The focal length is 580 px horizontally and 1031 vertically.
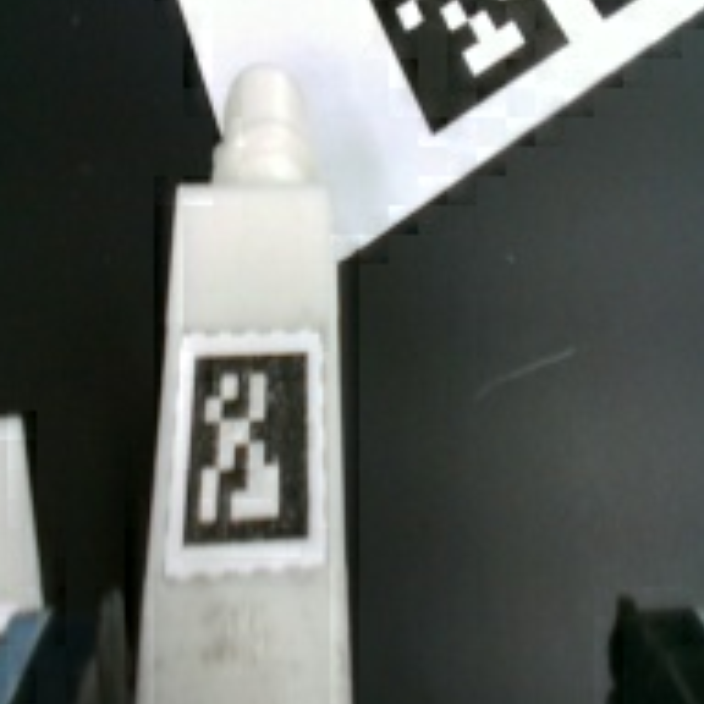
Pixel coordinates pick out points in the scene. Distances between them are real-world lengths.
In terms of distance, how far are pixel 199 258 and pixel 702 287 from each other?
0.122 m

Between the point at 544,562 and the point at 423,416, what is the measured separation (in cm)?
3.1

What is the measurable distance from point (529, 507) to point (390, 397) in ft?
0.108

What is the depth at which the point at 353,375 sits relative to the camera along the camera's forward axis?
0.135 m

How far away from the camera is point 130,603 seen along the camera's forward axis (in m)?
0.116

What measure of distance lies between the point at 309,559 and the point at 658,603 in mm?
77

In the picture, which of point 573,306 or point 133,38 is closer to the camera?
point 573,306

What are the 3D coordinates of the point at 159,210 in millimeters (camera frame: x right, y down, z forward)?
(-50, -20, 148)

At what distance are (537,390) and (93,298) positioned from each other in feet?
0.348

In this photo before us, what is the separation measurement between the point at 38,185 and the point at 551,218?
0.133 m

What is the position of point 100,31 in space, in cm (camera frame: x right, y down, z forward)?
(-7.4, -5.3, 16.8)

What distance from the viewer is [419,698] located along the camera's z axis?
4.45 inches

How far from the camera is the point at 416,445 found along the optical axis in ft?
0.425

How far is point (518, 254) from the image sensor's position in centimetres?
14.7

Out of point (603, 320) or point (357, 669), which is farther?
point (603, 320)

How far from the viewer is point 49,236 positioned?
14.4cm

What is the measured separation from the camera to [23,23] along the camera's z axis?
16.8cm

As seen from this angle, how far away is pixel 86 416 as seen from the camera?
0.423 ft

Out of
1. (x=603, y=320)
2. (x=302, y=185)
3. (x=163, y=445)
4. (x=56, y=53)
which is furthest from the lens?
(x=56, y=53)

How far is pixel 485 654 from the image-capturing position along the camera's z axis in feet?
0.381

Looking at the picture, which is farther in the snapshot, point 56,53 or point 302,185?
point 56,53

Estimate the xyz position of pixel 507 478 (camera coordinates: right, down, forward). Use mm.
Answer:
(34, 16, 128)

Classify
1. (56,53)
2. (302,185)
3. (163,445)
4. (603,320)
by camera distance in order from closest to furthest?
(163,445)
(302,185)
(603,320)
(56,53)
